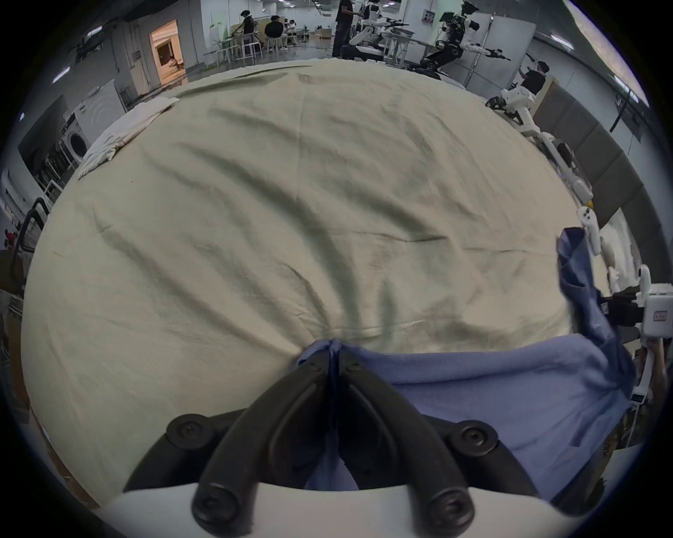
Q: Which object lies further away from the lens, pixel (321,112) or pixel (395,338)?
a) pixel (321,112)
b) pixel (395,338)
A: a)
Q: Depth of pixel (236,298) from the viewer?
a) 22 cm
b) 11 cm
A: b)
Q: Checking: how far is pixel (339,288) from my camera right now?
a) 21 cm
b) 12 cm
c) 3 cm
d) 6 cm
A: b)
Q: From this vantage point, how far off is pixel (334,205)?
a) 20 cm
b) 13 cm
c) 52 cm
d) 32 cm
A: b)
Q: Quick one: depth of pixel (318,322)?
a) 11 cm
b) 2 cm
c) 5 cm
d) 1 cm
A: a)
